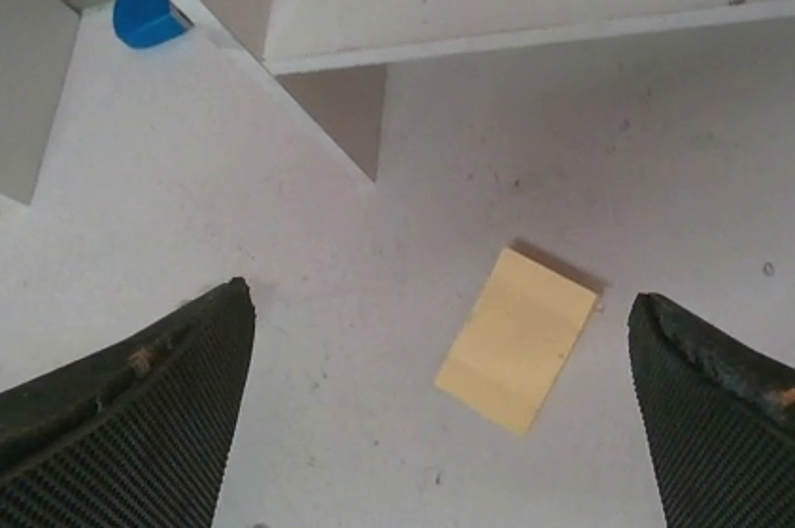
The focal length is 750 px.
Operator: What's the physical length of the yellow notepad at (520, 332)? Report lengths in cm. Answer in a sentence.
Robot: I'd guess 7.4 centimeters.
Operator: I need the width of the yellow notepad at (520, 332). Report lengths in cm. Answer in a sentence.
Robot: That'd be about 4.8 centimeters.
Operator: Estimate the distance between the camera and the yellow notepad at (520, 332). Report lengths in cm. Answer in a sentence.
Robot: That's 35.3 centimeters.
